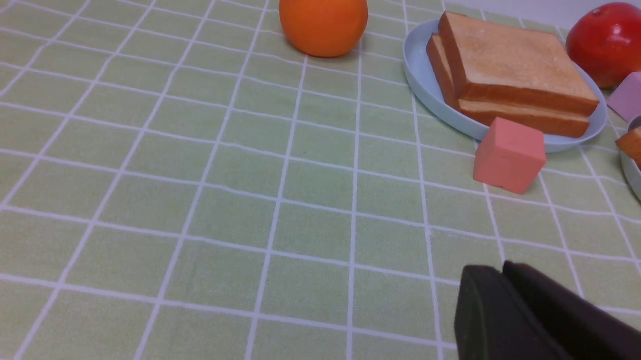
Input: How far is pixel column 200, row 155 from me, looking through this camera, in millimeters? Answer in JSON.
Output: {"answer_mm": 291}
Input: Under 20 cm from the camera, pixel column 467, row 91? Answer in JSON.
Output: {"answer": false}
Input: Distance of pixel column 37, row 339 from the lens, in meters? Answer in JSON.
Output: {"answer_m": 0.198}
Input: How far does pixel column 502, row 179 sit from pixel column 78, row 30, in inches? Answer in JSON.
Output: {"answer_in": 13.4}
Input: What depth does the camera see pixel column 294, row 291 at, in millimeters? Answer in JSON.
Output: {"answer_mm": 238}
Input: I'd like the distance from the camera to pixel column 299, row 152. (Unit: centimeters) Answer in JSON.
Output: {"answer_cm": 31.0}
